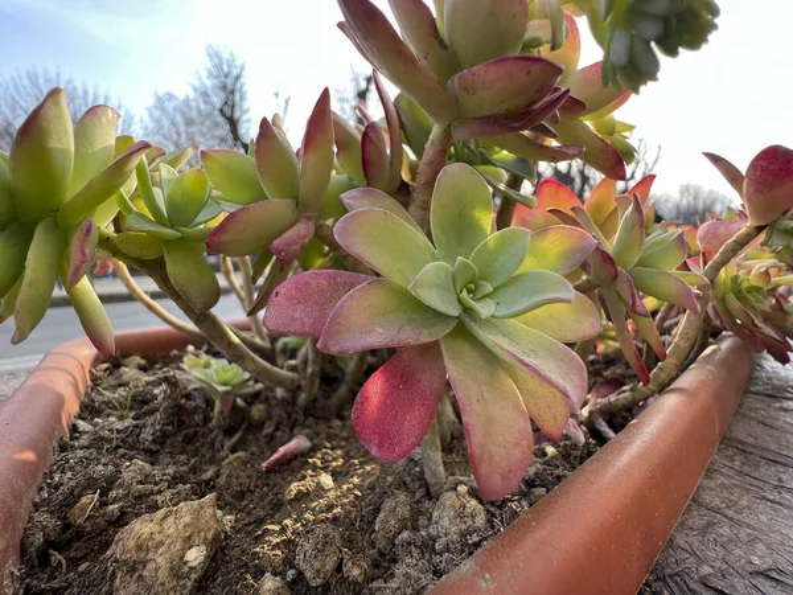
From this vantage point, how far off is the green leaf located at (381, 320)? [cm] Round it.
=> About 14 centimeters.
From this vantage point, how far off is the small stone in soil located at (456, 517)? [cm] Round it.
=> About 17 centimeters.
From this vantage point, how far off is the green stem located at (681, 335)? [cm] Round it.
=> About 23 centimeters.
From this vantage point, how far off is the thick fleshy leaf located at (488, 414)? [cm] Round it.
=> About 13 centimeters.
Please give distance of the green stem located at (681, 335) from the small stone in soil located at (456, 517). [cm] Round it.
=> 12 centimeters or so.
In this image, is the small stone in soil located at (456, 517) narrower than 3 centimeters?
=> Yes
